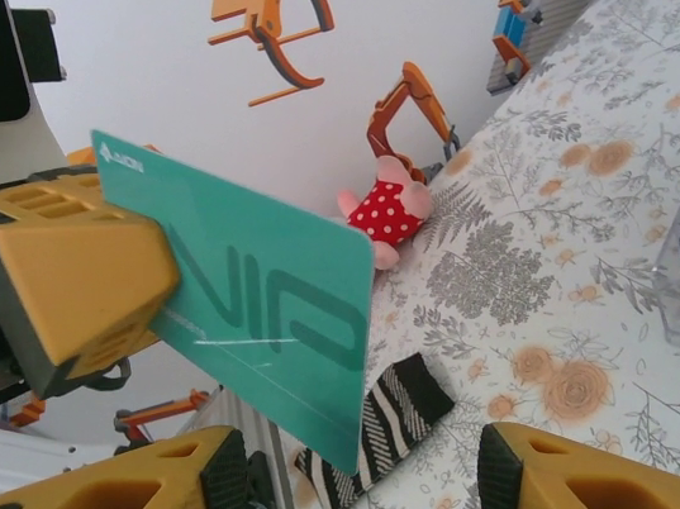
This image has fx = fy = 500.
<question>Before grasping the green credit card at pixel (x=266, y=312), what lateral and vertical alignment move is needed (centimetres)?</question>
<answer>left 2.0 centimeters, then up 1.8 centimeters</answer>
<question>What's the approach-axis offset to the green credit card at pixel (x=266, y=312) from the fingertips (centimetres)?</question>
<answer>1.9 centimeters</answer>
